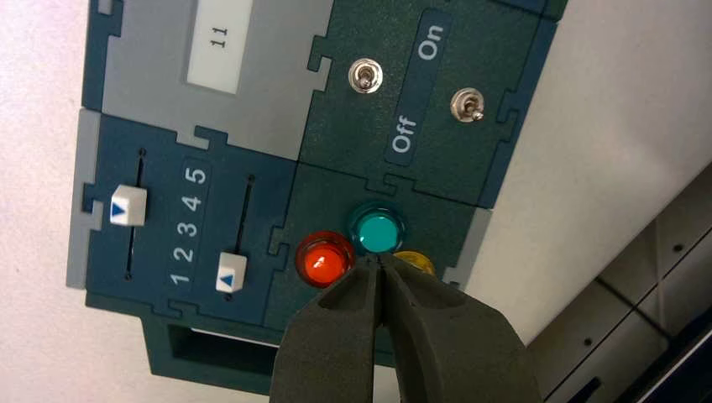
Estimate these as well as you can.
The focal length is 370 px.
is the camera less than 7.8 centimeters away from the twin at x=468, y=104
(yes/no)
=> no
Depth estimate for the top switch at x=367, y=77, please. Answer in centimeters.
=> ~18.3 centimeters
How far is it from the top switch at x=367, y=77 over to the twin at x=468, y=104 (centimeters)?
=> ~5.4 centimeters
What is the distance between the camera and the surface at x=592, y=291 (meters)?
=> ~0.379 meters
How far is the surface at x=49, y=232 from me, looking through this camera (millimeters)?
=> ~285 millimeters
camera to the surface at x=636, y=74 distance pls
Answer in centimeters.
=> ~27.5 centimeters
